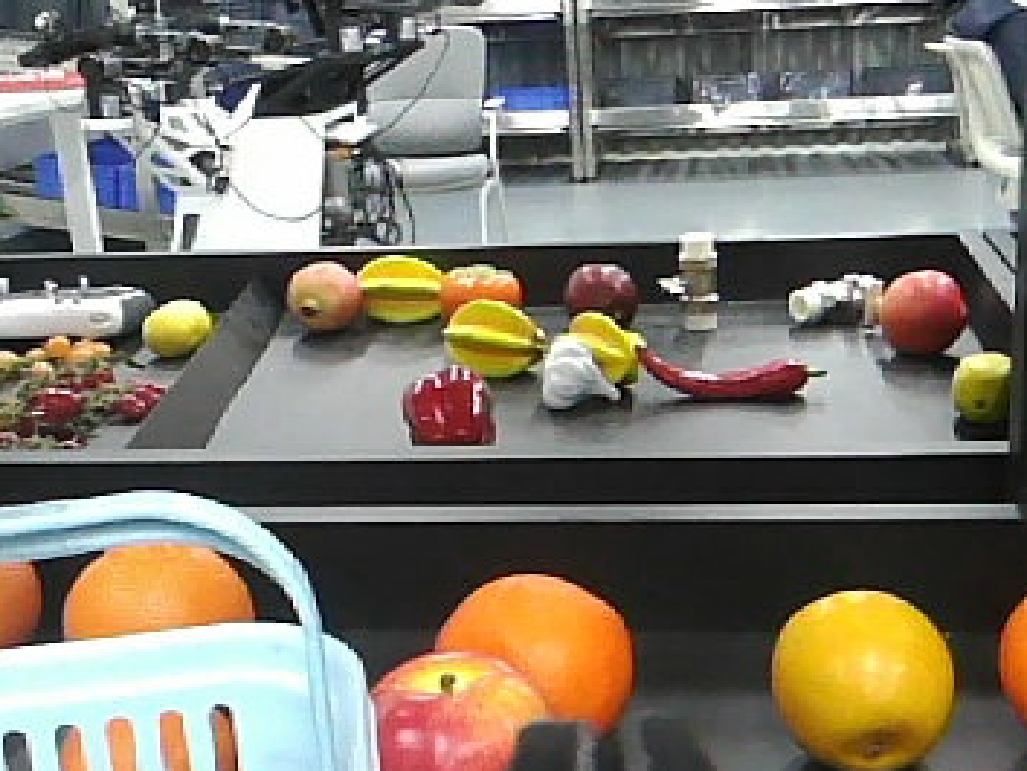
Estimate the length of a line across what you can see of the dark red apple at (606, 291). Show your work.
True span ≈ 7.6 cm
Edge pixels: (566, 284), (640, 298)
Apparent span = √((640 - 566)² + (298 - 284)²) = 75 px
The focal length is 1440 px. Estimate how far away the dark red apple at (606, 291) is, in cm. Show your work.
Distance = focal length × true span / apparent span = 1440 × 7.6 / 75 = 145.9 cm
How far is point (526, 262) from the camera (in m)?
1.56
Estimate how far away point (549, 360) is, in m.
1.23
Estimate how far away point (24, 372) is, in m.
1.42
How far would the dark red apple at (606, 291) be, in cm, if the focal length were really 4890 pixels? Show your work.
Distance = focal length × true span / apparent span = 4890 × 7.6 / 75 = 495.5 cm
